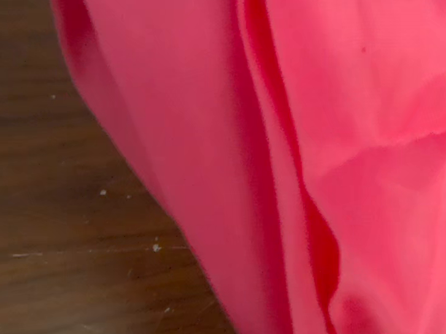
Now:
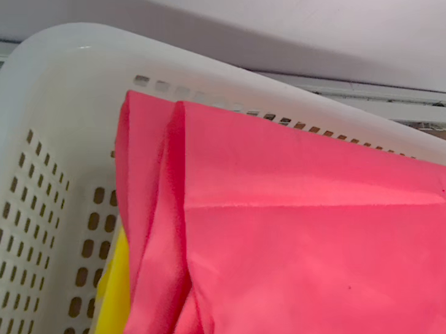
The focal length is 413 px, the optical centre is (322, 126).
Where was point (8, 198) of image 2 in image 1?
out of view
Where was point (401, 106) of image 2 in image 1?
out of view
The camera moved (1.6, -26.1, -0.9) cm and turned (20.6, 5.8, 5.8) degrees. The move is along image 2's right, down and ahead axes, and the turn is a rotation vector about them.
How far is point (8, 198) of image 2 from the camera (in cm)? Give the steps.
Match in image 1: out of view, so can't triangulate
Depth by eye ≈ 16.5 cm
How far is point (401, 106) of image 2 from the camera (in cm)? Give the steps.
Match in image 1: out of view, so can't triangulate
Depth by eye ≈ 45.8 cm
